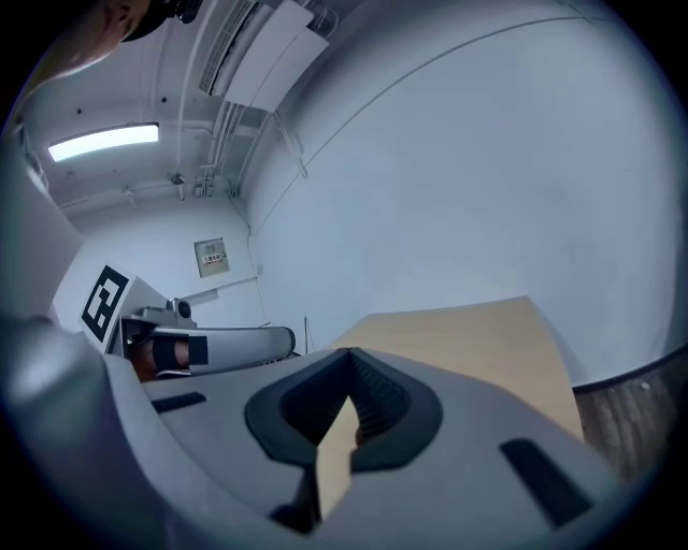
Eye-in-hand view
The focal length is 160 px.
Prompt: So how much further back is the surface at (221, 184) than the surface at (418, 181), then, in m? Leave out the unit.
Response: 1.46

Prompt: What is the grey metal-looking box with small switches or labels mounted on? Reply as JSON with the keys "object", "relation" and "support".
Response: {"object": "panel box", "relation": "on", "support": "wall"}

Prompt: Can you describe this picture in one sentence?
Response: A wide-angle view from a gripper shows its grey body and black-edged jaws in front of a tan surface, in a white-walled room with a lit ceiling lamp and a second device with a black-and-white marker at the left.

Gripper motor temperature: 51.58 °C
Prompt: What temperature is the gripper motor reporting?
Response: The gripper motor is reporting 51.58 °C.

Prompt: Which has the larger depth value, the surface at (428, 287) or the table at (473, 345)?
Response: surface at (428, 287)

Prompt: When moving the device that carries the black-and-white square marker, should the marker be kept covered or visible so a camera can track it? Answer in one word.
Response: Visible

